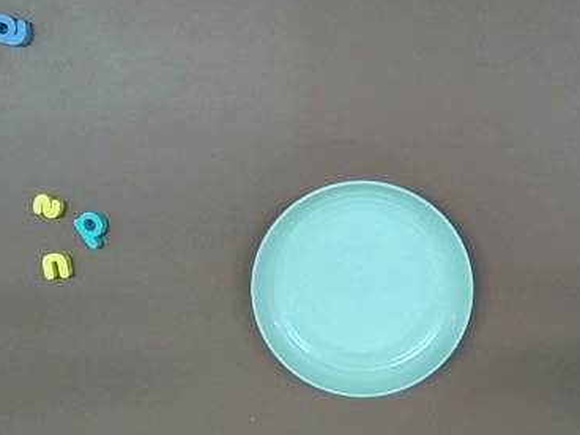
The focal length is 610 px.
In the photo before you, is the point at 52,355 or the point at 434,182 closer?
the point at 434,182

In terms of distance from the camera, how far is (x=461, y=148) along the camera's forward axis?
0.53 metres

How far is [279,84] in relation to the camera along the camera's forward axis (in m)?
0.55

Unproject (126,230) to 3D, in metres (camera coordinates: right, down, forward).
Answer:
(-0.149, 0.013, 0.595)

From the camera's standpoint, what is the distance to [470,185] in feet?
1.75

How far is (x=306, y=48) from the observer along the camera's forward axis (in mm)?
545

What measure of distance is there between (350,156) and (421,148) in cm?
6.4

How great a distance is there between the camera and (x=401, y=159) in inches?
21.37

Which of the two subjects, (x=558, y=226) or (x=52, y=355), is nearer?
(x=558, y=226)

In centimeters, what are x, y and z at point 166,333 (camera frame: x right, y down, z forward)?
(-11.6, 11.1, 60.2)

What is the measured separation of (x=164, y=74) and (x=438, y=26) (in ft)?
0.81

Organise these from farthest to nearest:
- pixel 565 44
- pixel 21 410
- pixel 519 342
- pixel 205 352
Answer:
1. pixel 21 410
2. pixel 205 352
3. pixel 519 342
4. pixel 565 44

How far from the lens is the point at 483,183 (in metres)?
0.53

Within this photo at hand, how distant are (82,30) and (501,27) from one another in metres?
0.37

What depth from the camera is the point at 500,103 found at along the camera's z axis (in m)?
0.52

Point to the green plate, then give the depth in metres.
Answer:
[361, 289], 0.559 metres

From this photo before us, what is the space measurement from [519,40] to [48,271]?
481 mm

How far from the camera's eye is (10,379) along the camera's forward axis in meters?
0.64
